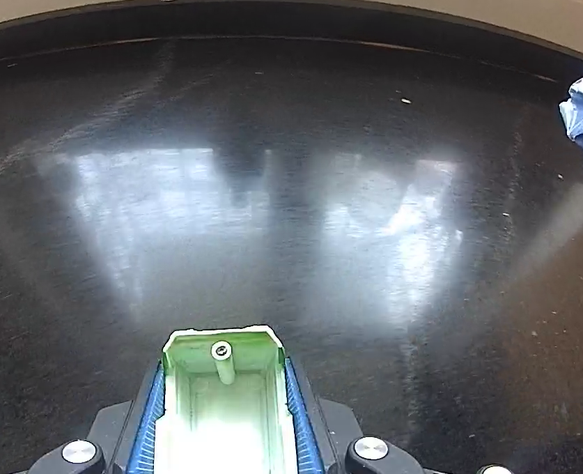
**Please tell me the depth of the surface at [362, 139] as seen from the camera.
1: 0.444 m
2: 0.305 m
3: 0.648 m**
2

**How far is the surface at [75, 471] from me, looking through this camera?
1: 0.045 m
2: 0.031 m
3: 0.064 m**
3

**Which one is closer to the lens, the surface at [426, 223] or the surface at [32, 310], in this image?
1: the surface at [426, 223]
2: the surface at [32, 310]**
2

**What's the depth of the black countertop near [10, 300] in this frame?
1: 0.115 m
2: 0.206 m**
2

